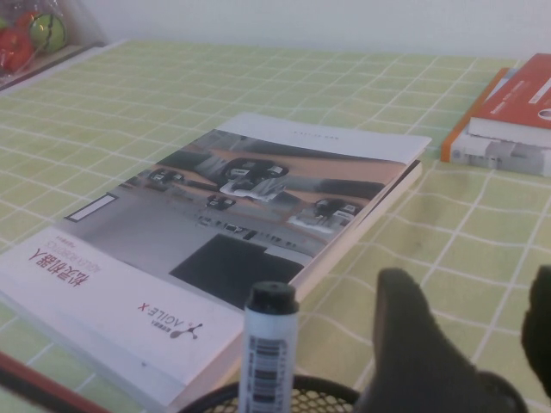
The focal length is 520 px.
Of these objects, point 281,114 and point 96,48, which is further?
point 96,48

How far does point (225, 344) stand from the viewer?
0.913 feet

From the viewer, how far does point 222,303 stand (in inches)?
12.04

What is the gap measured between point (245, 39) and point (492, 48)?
0.391 metres

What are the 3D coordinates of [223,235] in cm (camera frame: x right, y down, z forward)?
(-3.2, 1.6, 36.6)

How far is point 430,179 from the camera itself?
43.5 centimetres

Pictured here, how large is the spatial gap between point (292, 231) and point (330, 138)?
145mm

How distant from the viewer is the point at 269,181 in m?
0.422

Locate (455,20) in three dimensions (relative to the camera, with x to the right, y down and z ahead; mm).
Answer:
(230, -237, 648)

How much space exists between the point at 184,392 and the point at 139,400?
0.035m

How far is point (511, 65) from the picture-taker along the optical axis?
611 mm

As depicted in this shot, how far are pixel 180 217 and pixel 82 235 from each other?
0.245 ft

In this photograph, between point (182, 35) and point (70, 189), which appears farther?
point (182, 35)

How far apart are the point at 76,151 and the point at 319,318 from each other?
1.349 ft

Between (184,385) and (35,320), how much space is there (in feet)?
0.424

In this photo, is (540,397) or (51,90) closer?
(540,397)

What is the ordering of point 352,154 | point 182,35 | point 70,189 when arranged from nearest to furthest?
point 352,154 → point 70,189 → point 182,35

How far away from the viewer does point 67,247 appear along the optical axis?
384 mm

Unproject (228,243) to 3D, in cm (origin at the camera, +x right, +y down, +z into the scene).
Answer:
(-2.7, 2.2, 35.6)

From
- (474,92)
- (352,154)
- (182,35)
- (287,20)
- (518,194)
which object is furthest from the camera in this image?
(182,35)

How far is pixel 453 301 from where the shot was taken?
0.317 m

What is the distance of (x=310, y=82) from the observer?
2.219 feet

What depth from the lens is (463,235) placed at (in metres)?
0.368
